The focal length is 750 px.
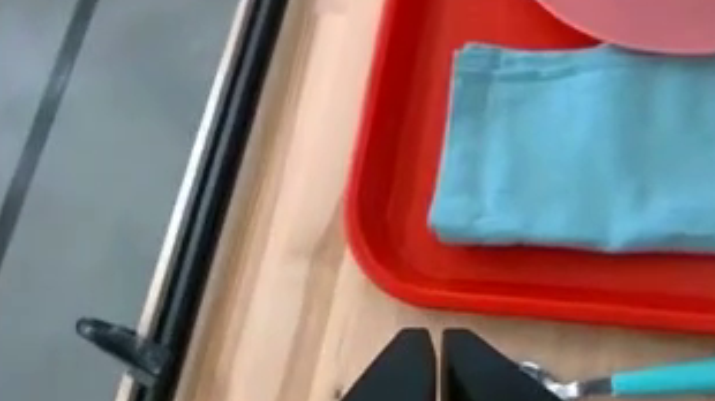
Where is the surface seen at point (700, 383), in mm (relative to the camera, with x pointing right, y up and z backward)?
(160, -86, -339)

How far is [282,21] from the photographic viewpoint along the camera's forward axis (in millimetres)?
546

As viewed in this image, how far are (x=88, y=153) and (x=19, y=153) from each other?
0.240 meters

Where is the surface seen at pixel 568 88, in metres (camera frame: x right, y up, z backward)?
(0.120, 0.063, -0.423)

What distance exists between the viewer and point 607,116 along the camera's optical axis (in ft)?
1.329

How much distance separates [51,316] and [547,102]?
1.537 m

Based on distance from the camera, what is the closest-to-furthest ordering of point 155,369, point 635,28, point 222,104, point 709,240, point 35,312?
point 709,240 < point 635,28 < point 155,369 < point 222,104 < point 35,312

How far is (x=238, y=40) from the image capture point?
541 mm

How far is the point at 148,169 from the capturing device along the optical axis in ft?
5.681

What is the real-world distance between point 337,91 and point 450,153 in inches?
4.22

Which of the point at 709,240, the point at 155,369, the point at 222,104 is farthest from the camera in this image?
the point at 222,104

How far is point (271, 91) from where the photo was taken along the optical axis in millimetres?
527

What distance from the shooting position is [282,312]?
0.458m

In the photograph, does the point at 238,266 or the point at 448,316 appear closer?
the point at 448,316

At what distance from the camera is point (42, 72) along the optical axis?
2.019 meters

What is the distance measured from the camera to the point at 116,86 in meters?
1.879

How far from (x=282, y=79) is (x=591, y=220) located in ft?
0.793

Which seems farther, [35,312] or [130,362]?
[35,312]

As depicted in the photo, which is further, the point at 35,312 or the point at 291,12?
the point at 35,312

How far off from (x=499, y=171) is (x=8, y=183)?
1.784 metres

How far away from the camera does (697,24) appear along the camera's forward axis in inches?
15.65

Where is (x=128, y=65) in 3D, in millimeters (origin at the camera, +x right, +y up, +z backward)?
(-569, 334, -1888)

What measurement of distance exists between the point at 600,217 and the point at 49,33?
78.48 inches
